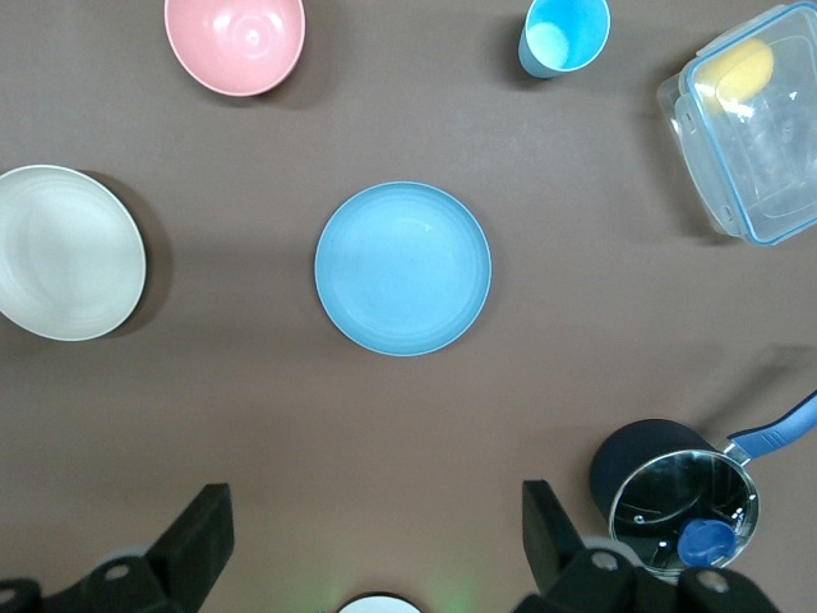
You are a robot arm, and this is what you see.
Operator: What tool-frame translation puts the tip on the blue plate at (404, 256)? Round it.
Robot: right by 1 centimeter, then up by 7 centimeters, then forward by 41 centimeters
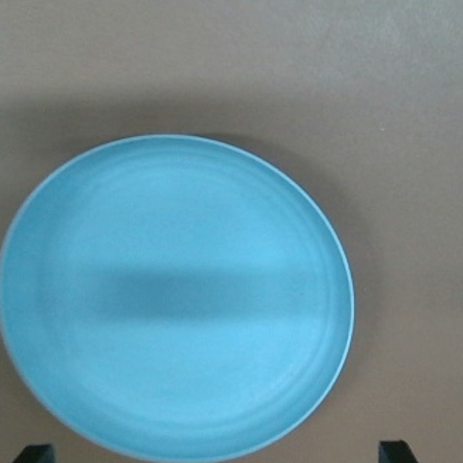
Operator: What tool-frame translation puts the tip on the blue plate at (174, 283)? Round it.
Robot: left by 3 centimeters, then up by 2 centimeters, then forward by 16 centimeters
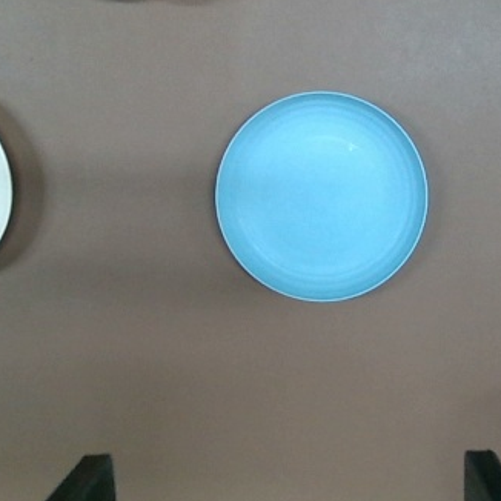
Operator: What tool-frame translation puts the tip on the blue plate at (321, 179)? Round it.
Robot: right by 1 centimeter, then up by 7 centimeters, then forward by 41 centimeters
